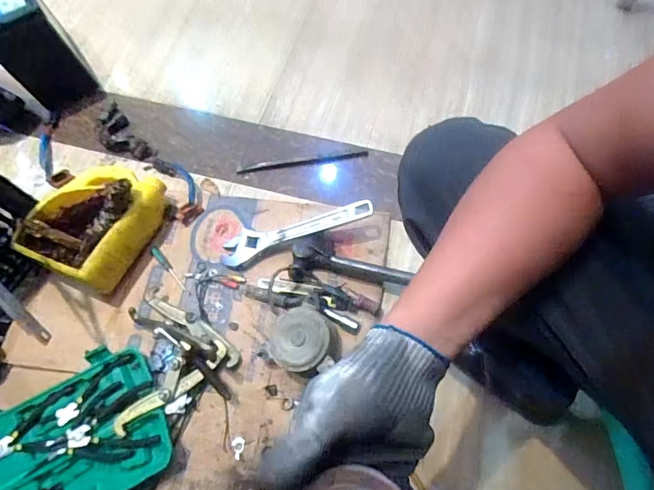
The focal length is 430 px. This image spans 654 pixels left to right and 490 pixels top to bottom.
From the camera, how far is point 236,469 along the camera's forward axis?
69.2 centimetres

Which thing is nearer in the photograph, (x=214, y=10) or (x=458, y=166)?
(x=458, y=166)

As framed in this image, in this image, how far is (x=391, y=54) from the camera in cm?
109.3

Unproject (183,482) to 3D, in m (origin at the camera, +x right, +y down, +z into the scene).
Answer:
(-0.219, 0.368, 0.693)

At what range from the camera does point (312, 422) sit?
27.3 centimetres

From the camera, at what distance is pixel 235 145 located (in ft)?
3.084

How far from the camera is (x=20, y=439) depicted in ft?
2.372

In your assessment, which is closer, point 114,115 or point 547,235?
point 547,235

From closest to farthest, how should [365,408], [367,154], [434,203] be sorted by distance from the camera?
1. [365,408]
2. [434,203]
3. [367,154]

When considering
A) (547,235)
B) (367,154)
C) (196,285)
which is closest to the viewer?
(547,235)

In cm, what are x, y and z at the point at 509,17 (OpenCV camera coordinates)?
(49.5, -61.9, 113.7)

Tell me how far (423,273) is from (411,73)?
0.919 metres

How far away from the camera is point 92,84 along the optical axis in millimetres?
1000

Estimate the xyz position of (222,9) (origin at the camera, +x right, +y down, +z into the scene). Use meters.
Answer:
(-0.267, -0.609, 1.147)

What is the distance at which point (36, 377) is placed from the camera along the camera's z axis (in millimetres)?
772

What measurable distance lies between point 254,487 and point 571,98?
4.008 feet

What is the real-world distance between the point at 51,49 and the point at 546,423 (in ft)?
3.786

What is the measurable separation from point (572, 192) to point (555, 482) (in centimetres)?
55.1

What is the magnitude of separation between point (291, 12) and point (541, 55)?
685mm

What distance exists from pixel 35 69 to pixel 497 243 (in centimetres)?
98.8

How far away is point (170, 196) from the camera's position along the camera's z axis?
902 millimetres

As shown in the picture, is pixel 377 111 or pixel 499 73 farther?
pixel 499 73

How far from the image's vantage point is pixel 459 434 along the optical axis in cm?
69.4
